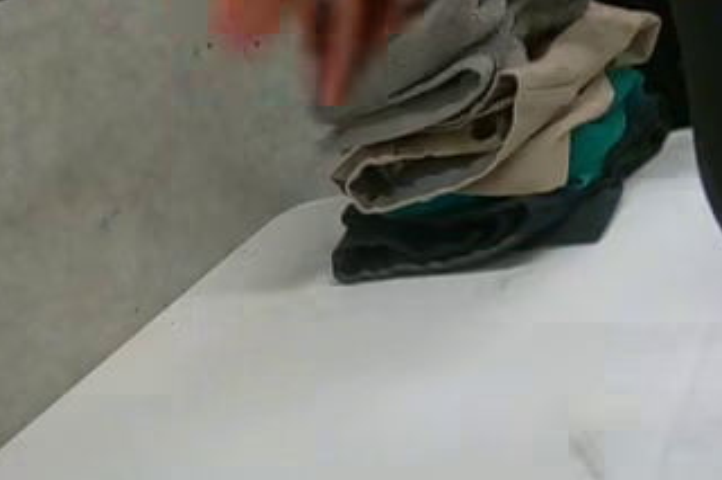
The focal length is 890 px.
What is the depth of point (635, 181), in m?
0.697
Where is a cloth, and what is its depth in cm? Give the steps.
Position in the image: (513, 1)
Opposite edges: (424, 12), (486, 90)
Size in pixels = √((486 − 424)² + (90 − 12)²) = 100 px
Physical size ≈ 6.9 cm
Depth = focal length × physical size ÷ size in pixels = 890 × 6.9 ÷ 100 = 61.4 cm
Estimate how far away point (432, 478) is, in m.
0.459
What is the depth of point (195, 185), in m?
0.949
